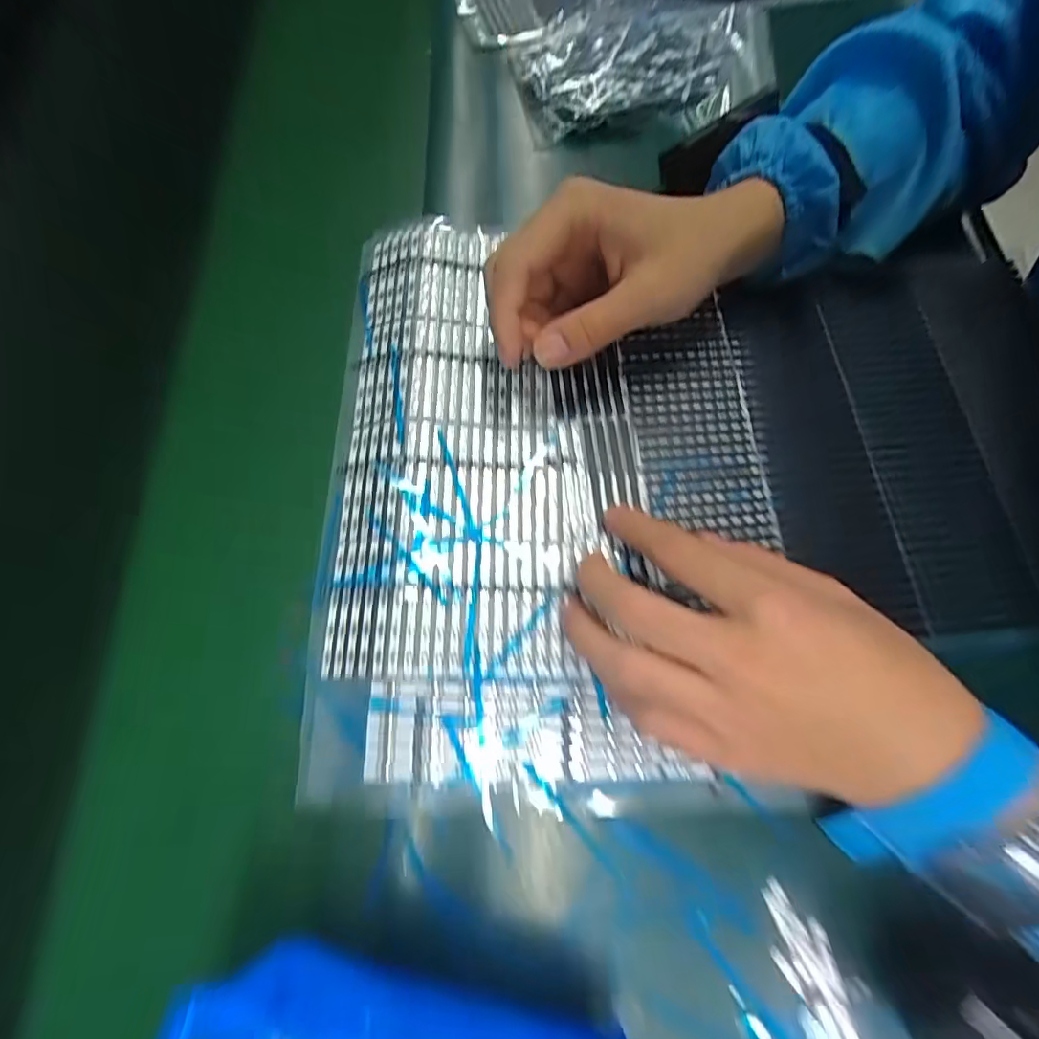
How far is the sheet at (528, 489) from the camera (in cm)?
27.9
